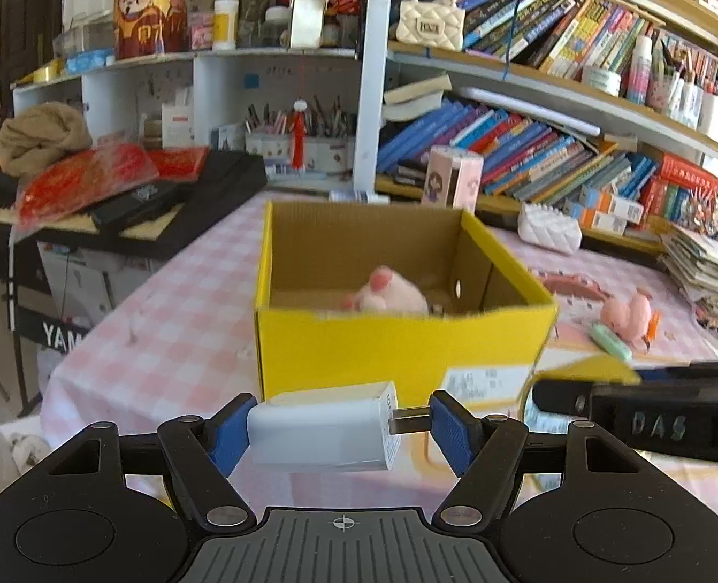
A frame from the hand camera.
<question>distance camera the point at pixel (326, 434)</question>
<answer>11.9 centimeters</answer>
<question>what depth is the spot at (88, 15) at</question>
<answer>88.2 centimeters</answer>
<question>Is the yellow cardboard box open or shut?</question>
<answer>The yellow cardboard box is open at the top.</answer>
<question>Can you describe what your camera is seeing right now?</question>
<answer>My gripper is holding a small white box in front of an open yellow cardboard box on a table with a pink checked cloth, with shelves of books and other items behind it.</answer>
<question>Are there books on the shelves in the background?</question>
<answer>Yes, there are many books on the shelves.</answer>
